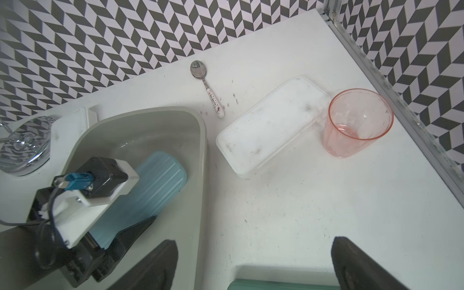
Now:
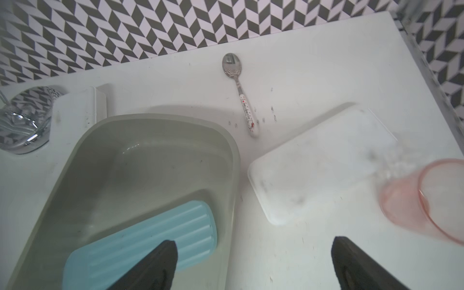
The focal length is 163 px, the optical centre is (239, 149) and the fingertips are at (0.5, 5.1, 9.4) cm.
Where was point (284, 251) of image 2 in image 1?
[253, 196]
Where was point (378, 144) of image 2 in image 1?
[312, 98]
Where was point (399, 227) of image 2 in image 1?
[339, 157]
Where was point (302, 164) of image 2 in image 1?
[257, 126]
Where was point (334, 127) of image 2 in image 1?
[279, 94]
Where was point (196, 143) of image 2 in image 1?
[174, 132]
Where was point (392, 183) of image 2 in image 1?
[327, 124]
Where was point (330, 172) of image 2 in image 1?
[279, 126]
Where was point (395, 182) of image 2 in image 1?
[327, 123]
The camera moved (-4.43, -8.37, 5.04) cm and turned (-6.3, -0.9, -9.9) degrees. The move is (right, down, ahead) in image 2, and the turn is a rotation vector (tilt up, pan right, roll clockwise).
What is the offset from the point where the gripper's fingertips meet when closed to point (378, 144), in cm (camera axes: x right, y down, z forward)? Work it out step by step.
Match in image 1: (312, 98)
Lens distortion: small, but non-square pixels can throw off triangulation
Depth by eye ~ 23.1 cm
Right of the camera = (x - centre x) * depth / focal length = (378 - 239) * 23.1 / 163 = 19.7 cm
Down from the camera = (y - centre y) * depth / focal length = (144 - 149) * 23.1 / 163 = -0.7 cm
Offset = (right, down, depth) - fingertips = (19.7, -0.7, 23.1) - (0.5, 5.1, 9.4) = (19.2, -5.8, 13.7) cm
Between the fingers? no
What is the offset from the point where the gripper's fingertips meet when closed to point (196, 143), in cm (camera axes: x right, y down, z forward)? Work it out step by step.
Match in image 1: (174, 132)
Lens distortion: small
Without the rotation = (174, 132) rotated by (6.3, 0.9, 9.9) degrees = (181, 103)
Shift in y = 103 - 143 = -40 px
Pixels from centre = 103 - 149 = -46 px
Depth = (focal length * move down - pixels from centre * move ahead) / shift = (163 * (-8.37) - (-46) * 5.04) / (-40) = (-1364.31 - (-231.84)) / (-40) = -1132.47 / (-40) = 28.3 cm
Right of the camera ~ -7.6 cm
Down from the camera ~ -0.9 cm
Offset = (right, down, depth) - fingertips = (-7.6, -0.9, 28.3) - (0.5, 5.1, 9.4) = (-8.1, -6.0, 18.9) cm
Between the fingers? no
